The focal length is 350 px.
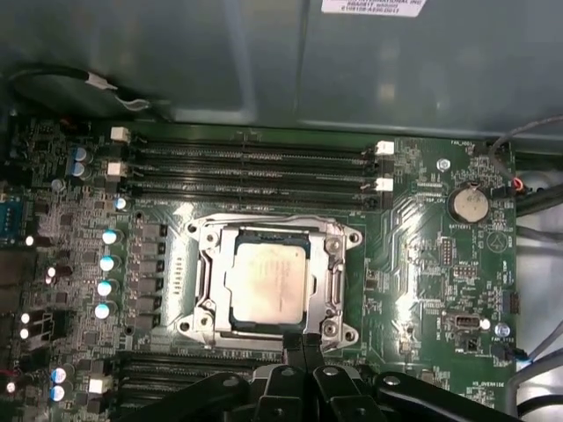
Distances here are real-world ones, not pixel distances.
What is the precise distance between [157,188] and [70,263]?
0.07m

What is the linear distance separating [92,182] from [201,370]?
126 millimetres

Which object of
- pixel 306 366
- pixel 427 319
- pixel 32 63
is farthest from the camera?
pixel 427 319

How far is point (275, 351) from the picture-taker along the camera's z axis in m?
0.20

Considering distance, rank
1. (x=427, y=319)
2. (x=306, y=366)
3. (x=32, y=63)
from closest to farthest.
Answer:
(x=306, y=366) < (x=32, y=63) < (x=427, y=319)

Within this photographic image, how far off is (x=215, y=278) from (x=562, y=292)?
0.21 m

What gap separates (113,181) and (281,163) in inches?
3.64

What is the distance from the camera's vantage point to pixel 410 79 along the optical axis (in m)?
0.15

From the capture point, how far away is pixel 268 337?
0.19 meters

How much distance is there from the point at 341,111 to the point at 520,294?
159 millimetres

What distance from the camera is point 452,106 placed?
0.17m

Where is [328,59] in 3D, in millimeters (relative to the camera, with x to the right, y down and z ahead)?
(19, -61, 136)

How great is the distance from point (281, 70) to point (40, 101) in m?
0.13

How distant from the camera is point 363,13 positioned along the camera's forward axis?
0.11 meters

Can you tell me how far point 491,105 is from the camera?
0.543ft

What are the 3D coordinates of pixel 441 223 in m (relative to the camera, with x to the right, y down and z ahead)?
(0.095, 0.005, 0.204)

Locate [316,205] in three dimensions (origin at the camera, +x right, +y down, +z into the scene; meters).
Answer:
(0.021, -0.006, 0.203)

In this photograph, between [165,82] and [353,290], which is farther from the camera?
[353,290]

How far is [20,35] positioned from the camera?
5.23 inches

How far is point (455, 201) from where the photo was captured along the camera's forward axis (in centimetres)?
19.9

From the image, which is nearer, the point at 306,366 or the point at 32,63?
the point at 306,366

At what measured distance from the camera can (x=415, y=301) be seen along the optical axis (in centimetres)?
20.0

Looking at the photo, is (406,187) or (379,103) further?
(406,187)
